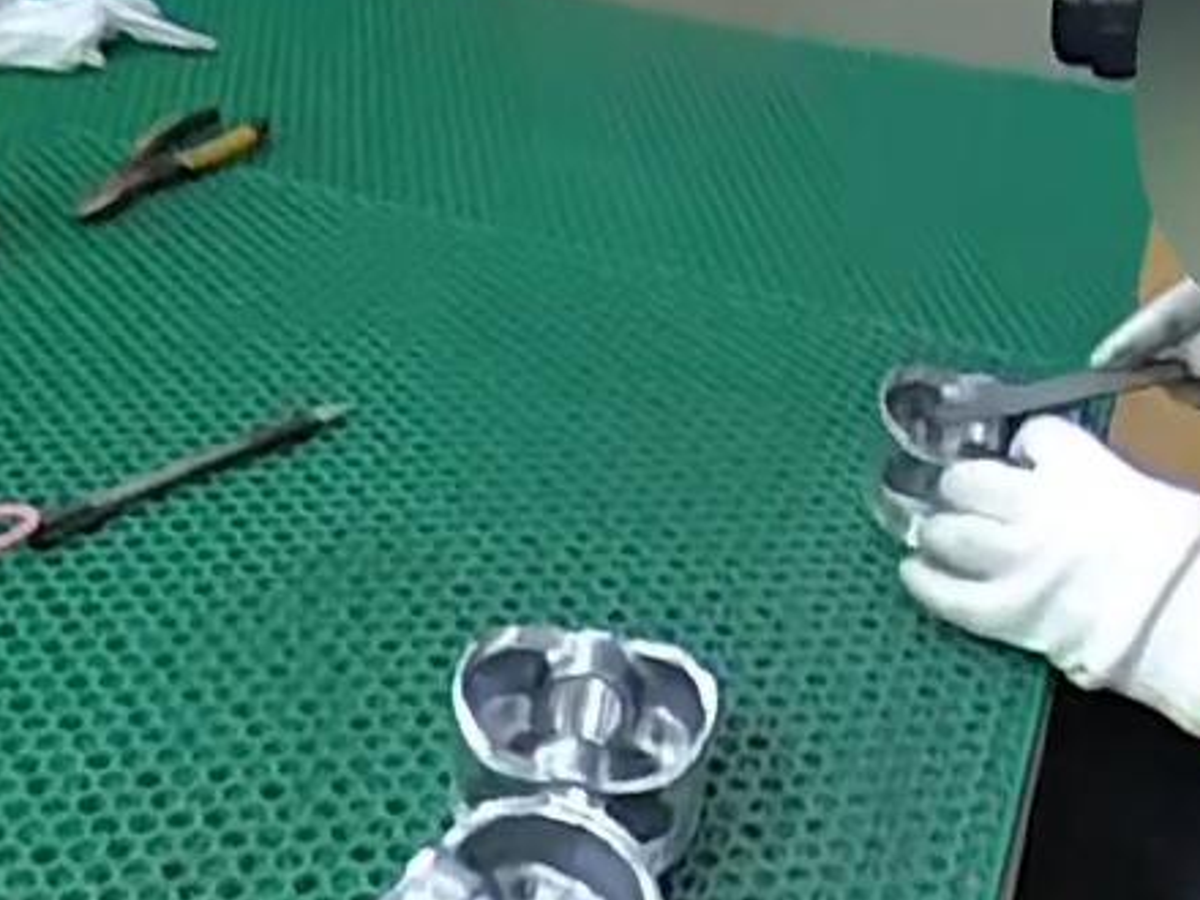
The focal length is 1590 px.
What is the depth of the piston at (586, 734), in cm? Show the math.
Opposite edges: (451, 716), (721, 716)
True size ≈ 9.0 cm
Size in pixels = 721 - 451 = 270 px
Distance = focal length * true size / size in pixels = 1590 * 9.0 / 270 = 53.0 cm
